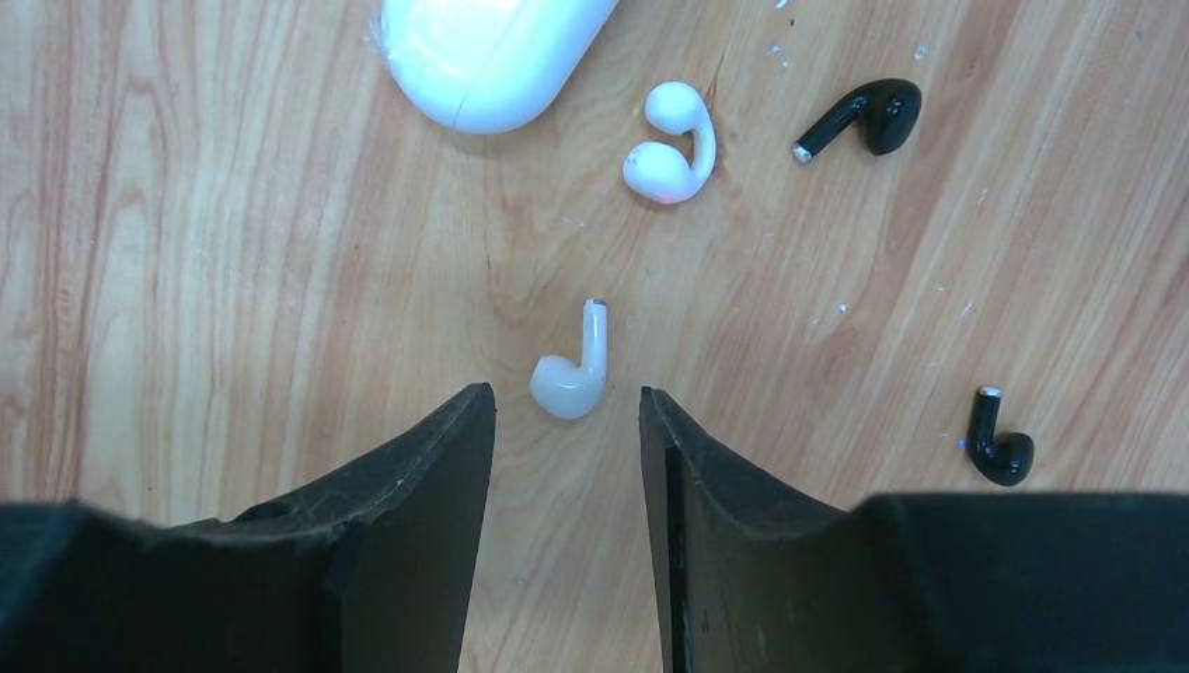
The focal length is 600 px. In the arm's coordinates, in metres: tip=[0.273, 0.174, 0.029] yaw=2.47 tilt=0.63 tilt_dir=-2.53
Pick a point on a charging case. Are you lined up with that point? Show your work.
Charging case: at (484, 55)
Spot straight below the gripper: (558, 390)
Offset right in the image: about -0.015 m
Offset up in the image: about 0.079 m
Image right, in the arm's axes = (cos(yaw), sin(yaw)) = (cos(2.47), sin(2.47)) = (-0.783, 0.622)
Image up, in the arm's axes = (-sin(yaw), cos(yaw)) = (-0.622, -0.783)
Move = offset right * image right + offset up * image up = -0.015 * (-0.783, 0.622) + 0.079 * (-0.622, -0.783) = (-0.037, -0.071) m
Goal = tip + move = (0.273, 0.174) + (-0.037, -0.071) = (0.236, 0.103) m
Length of the move = sqrt((-0.037)^2 + (-0.071)^2) = 0.080 m
Lined up (within 0.02 m)? 0.080 >= 0.02, so no
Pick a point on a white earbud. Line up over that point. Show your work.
White earbud: at (666, 181)
Spot straight below the gripper: (558, 390)
Offset right in the image: about 0.027 m
Offset up in the image: about 0.053 m
Image right, in the arm's axes = (cos(yaw), sin(yaw)) = (cos(2.47), sin(2.47)) = (-0.783, 0.622)
Image up, in the arm's axes = (-sin(yaw), cos(yaw)) = (-0.622, -0.783)
Move = offset right * image right + offset up * image up = 0.027 * (-0.783, 0.622) + 0.053 * (-0.622, -0.783) = (-0.054, -0.025) m
Goal = tip + move = (0.273, 0.174) + (-0.054, -0.025) = (0.219, 0.149) m
Length of the move = sqrt((-0.054)^2 + (-0.025)^2) = 0.060 m
Lined up to begin with (within 0.02 m)? 0.060 >= 0.02, so no
